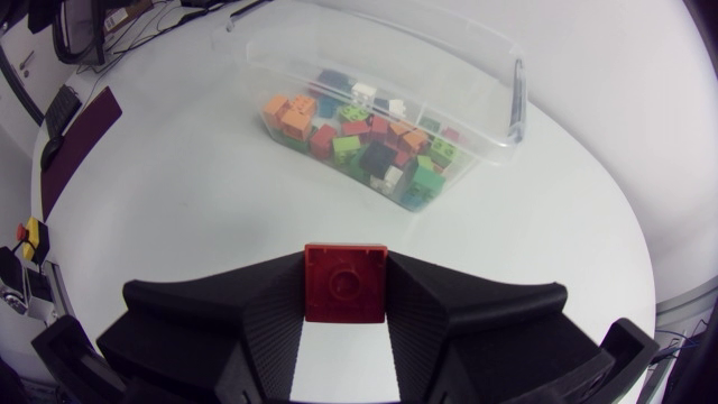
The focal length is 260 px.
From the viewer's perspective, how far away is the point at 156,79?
0.425m

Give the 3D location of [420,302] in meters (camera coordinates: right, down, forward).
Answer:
(0.017, 0.028, 0.057)

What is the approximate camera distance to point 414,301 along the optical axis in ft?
0.199

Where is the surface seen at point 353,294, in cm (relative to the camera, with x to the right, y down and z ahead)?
(0.2, 4.0, 9.2)

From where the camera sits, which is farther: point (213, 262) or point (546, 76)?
point (546, 76)

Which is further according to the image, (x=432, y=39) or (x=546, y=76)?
(x=546, y=76)

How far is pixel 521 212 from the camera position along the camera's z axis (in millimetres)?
304

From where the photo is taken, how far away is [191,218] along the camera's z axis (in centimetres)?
28.3

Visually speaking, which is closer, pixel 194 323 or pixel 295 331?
pixel 194 323

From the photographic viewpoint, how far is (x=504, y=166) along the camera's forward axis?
1.111ft

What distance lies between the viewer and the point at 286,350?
0.221 feet

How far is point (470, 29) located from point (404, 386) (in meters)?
0.311

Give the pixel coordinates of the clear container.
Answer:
(484, 69)

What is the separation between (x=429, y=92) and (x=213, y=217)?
0.326 m

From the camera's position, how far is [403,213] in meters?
0.299

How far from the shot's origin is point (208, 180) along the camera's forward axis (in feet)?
1.017

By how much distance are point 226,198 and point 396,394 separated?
0.307 m

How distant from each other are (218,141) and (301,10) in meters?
0.220
